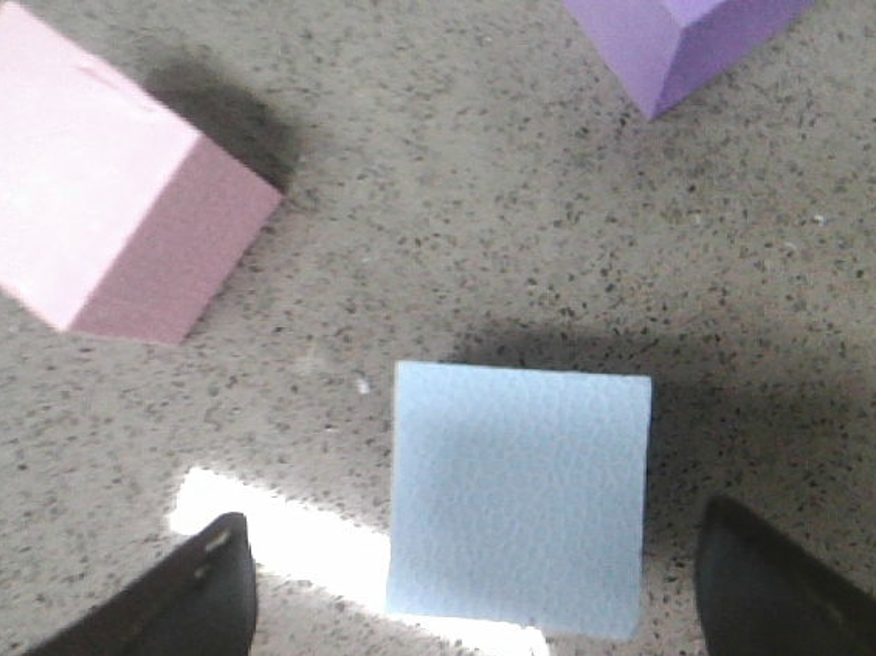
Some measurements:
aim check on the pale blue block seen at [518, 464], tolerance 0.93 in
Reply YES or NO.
YES
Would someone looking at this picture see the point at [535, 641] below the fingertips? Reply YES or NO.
YES
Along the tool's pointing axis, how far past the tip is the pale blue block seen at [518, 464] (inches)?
2.0 in
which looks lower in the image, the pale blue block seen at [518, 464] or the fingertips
the fingertips
